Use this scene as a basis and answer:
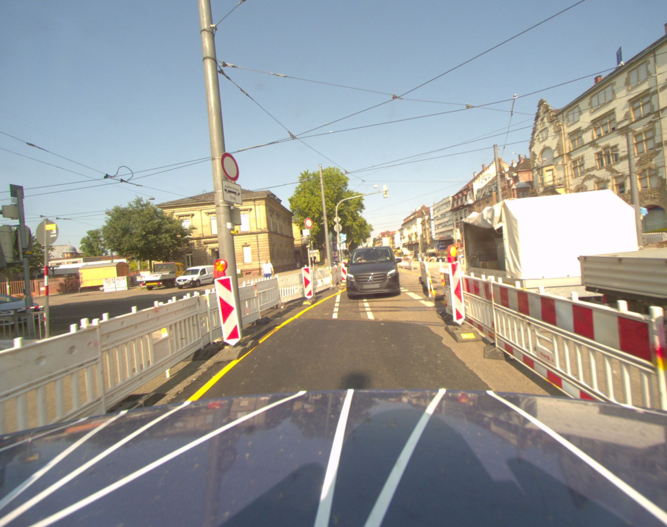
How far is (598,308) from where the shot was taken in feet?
10.6

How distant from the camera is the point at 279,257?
37694 mm

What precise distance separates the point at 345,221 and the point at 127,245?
93.2 ft

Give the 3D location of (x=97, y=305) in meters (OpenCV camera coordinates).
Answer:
(-14.41, 2.57, 17.82)

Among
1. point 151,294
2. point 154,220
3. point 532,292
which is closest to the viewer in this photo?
point 532,292

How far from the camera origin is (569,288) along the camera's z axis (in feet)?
15.9

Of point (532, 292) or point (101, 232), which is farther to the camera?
point (101, 232)

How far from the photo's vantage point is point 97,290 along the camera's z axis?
32993 mm

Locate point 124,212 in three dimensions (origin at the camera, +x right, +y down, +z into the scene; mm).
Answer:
(-19590, -4877, 26803)

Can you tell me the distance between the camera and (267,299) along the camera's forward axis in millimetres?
8801

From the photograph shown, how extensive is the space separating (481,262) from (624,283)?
5165mm

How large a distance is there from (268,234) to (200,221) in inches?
336

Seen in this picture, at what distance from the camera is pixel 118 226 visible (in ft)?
84.0

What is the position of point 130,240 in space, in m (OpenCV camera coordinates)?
(-18.12, -2.11, 25.61)

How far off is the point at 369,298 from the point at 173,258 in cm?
2717

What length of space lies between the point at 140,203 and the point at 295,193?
27.7 meters

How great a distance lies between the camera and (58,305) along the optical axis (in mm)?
21588

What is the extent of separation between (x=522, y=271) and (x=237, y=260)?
33.0m

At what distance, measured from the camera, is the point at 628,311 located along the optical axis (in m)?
2.84

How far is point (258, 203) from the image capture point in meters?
33.9

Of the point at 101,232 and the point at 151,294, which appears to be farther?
the point at 101,232

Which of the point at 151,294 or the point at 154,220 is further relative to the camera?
the point at 154,220

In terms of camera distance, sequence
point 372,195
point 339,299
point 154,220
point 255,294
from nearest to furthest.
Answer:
point 255,294, point 339,299, point 372,195, point 154,220
